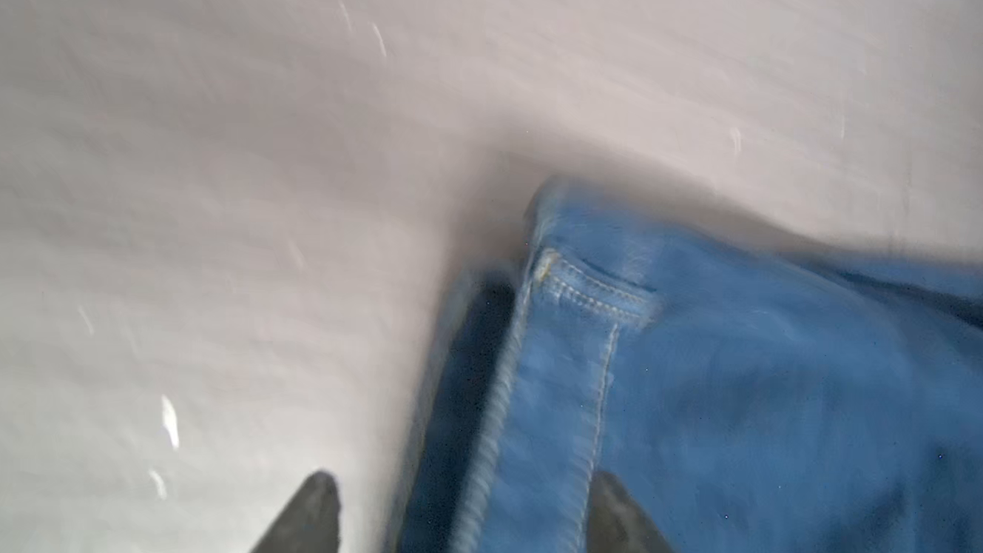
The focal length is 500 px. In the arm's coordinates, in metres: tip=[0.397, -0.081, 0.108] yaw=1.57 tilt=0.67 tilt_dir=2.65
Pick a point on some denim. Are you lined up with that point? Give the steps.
Denim: at (845, 420)
Where the gripper would land if lowered vertically: (358, 400)
Gap right in the image ~ 0.230 m
Gap up in the image ~ -0.023 m
Image right, in the arm's axes = (cos(yaw), sin(yaw)) = (cos(1.57), sin(1.57)) = (0.001, 1.000)
Image up, in the arm's axes = (-sin(yaw), cos(yaw)) = (-1.000, 0.001)
Move = gap right * image right + gap up * image up = 0.230 * (0.001, 1.000) + (-0.023) * (-1.000, 0.001) = (0.023, 0.230) m
New position = tip + move = (0.397, -0.081) + (0.023, 0.230) = (0.420, 0.149) m
Distance to move = sqrt(0.023**2 + 0.230**2) = 0.231 m
Lined up (within 0.02 m)? 0.231 >= 0.02, so no
